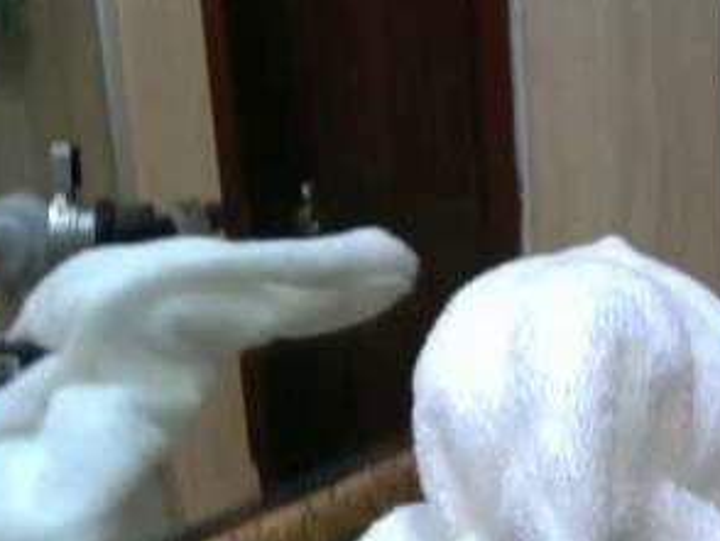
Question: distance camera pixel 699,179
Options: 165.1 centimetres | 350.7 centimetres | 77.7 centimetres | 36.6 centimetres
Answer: 77.7 centimetres

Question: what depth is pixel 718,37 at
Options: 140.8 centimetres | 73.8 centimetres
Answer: 73.8 centimetres

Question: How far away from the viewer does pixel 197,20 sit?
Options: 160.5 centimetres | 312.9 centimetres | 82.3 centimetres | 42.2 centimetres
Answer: 160.5 centimetres

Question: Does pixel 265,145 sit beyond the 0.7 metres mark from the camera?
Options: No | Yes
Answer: Yes

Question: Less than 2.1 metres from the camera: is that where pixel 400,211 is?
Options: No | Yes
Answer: Yes

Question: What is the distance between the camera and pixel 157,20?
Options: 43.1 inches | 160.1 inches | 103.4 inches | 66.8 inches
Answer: 66.8 inches

